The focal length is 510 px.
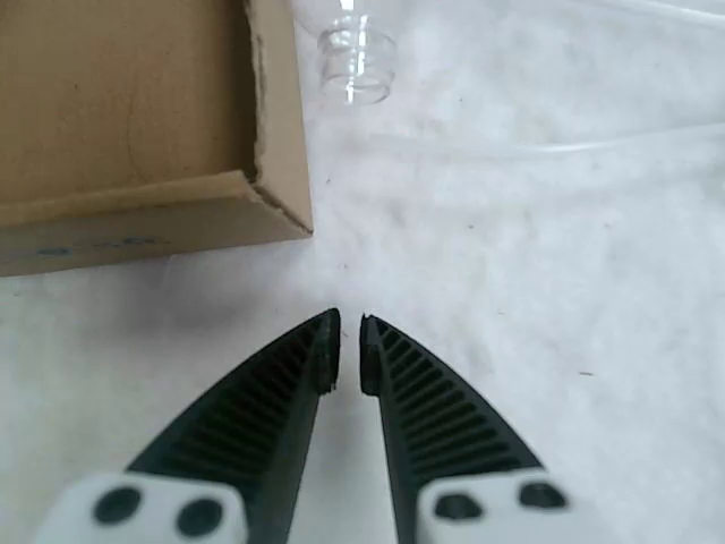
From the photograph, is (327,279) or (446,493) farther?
(327,279)

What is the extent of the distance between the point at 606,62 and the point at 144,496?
6.75 inches

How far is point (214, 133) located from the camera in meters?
0.165

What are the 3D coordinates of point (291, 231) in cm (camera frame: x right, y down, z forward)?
(-1.9, -1.0, 15.4)

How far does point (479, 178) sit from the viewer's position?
16.7 centimetres

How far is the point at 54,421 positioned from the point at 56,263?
0.057m

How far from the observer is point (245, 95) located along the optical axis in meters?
0.168

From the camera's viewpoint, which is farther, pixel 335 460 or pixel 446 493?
pixel 335 460

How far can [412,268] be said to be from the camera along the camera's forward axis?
167mm

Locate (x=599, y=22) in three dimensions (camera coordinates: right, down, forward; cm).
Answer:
(7.7, -7.7, 16.4)

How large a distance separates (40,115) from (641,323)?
8.06 inches

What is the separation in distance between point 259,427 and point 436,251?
0.091 m

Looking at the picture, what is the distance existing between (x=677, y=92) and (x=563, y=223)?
0.174ft

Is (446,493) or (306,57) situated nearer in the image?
(446,493)

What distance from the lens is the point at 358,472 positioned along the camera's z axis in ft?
0.536

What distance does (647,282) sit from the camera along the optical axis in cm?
15.7

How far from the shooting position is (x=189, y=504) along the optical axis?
0.074 metres

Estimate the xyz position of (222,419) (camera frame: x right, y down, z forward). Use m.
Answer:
(-0.025, 0.029, 0.096)

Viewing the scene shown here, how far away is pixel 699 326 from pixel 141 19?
200 millimetres

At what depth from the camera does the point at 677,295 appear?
15.5 cm

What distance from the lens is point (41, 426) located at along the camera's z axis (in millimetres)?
179
